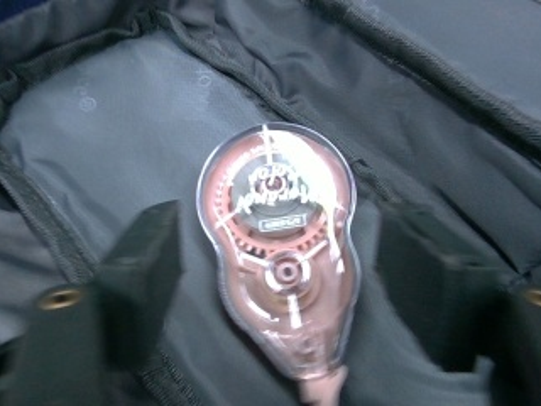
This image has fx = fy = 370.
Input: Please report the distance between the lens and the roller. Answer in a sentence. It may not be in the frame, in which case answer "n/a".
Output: The roller has a depth from the camera of 12.0 centimetres.
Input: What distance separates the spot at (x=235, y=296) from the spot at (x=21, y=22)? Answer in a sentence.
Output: The real-world distance between the spot at (x=235, y=296) and the spot at (x=21, y=22) is approximately 12.8 centimetres.
